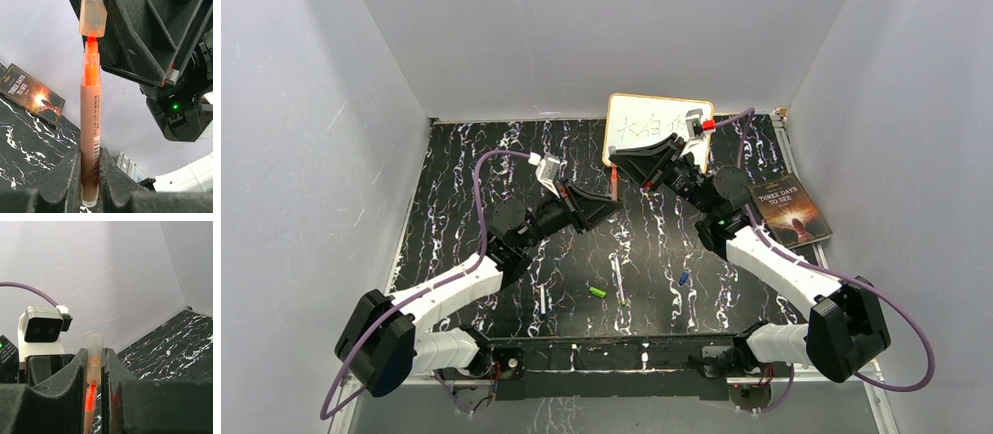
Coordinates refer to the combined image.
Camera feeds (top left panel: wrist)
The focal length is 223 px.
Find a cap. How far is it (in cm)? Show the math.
Position in the image: (92, 17)
Edge pixels: (79, 18), (106, 19)
Span in pixels = sqrt((106 - 79)^2 + (19 - 18)^2) = 27 px
True span: about 1.2 cm
Distance from the camera = focal length * true span / span in pixels = 223 * 1.2 / 27 = 9.9 cm
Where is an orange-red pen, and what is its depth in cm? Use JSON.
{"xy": [90, 118], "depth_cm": 11.5}
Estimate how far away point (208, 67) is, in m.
0.23
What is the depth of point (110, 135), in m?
0.77
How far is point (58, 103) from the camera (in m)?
0.72
